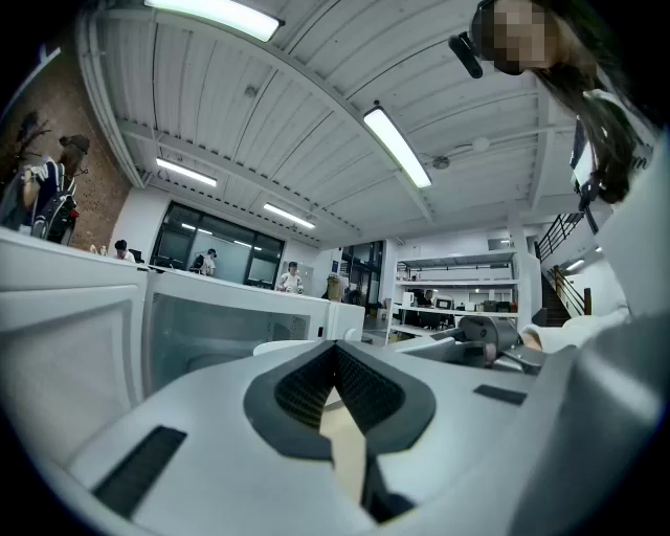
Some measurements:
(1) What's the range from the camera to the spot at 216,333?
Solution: 0.42 meters or so.
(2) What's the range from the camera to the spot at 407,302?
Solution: 2.72 meters or so.
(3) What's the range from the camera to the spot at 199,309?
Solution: 0.40 meters or so.
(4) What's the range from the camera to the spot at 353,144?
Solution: 1.83 meters or so.
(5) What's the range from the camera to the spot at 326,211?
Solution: 3.69 meters or so.
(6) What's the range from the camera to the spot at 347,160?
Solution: 2.13 meters or so.
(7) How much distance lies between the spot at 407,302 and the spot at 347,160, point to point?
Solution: It comes to 2.61 meters.
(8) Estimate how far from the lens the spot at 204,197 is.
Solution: Maybe 3.18 meters.
